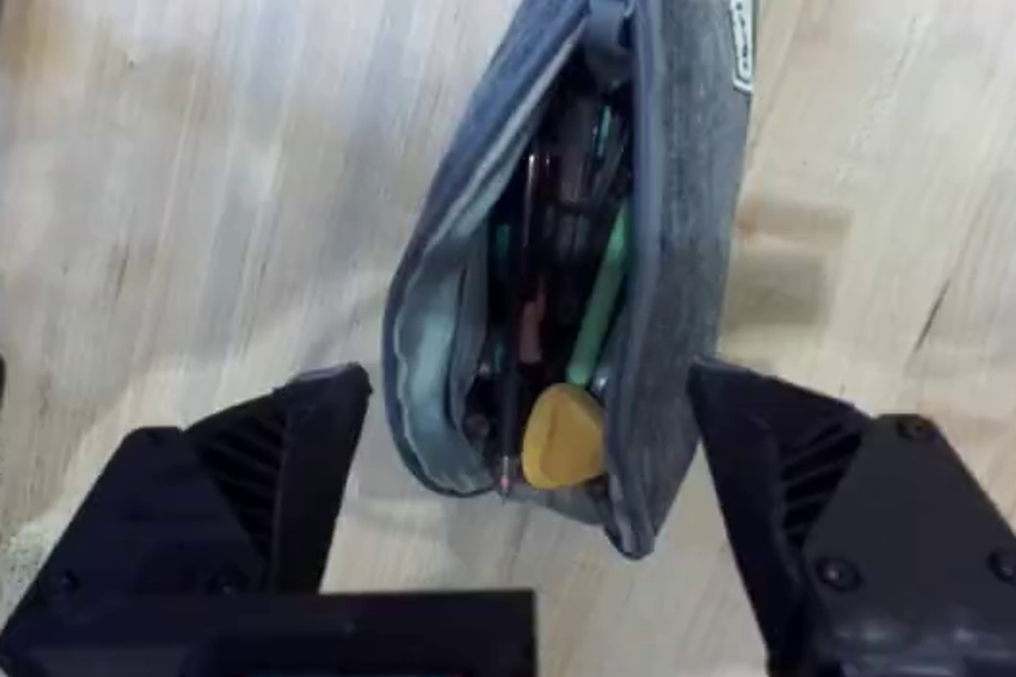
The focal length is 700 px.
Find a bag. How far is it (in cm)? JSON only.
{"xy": [670, 227], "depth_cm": 20.1}
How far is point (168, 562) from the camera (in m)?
0.130
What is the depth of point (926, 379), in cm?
29.0
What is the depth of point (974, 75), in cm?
26.9
